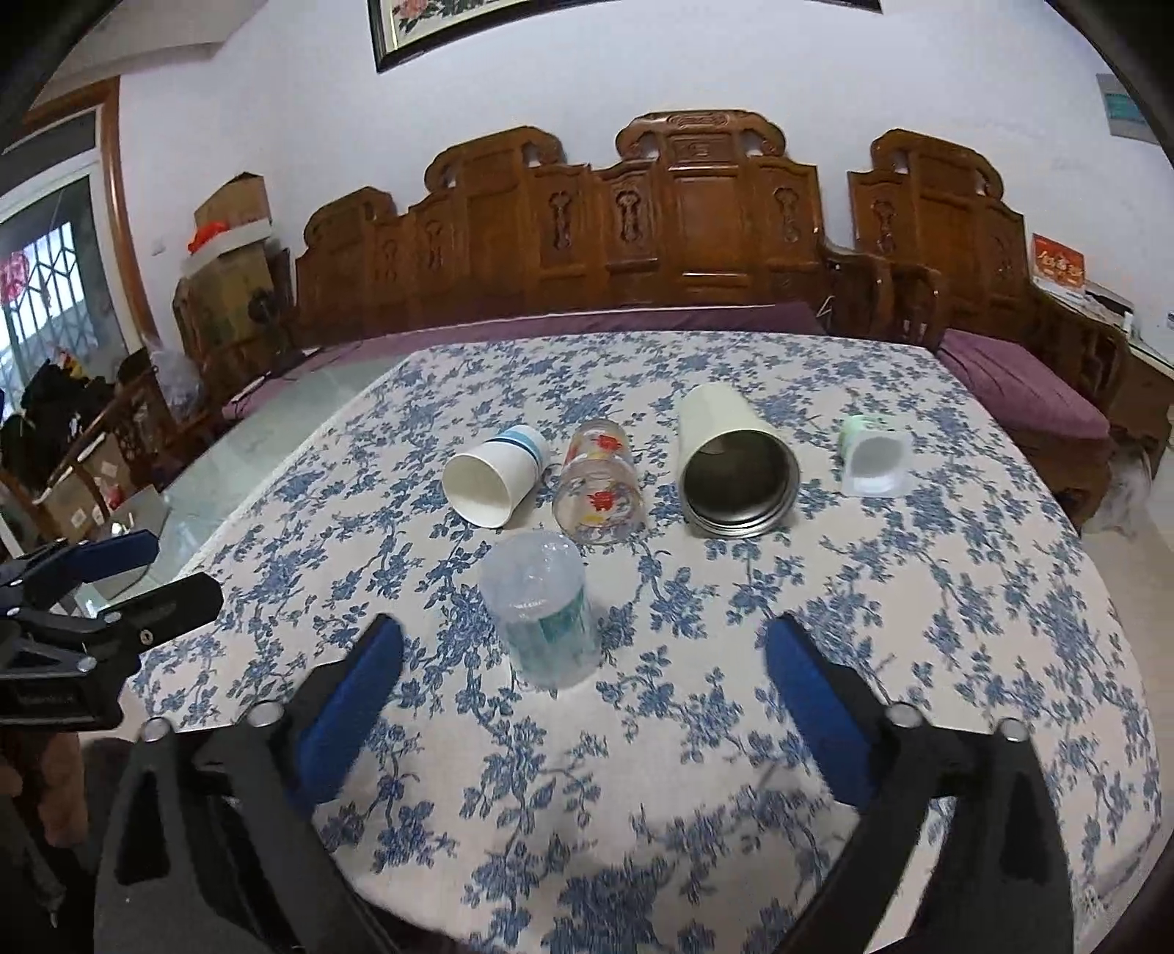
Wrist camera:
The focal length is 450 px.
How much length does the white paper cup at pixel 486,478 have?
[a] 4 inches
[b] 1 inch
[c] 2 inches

[a] 4 inches

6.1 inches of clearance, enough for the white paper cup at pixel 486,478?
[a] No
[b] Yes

[b] Yes

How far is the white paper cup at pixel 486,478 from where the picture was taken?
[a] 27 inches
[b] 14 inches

[b] 14 inches

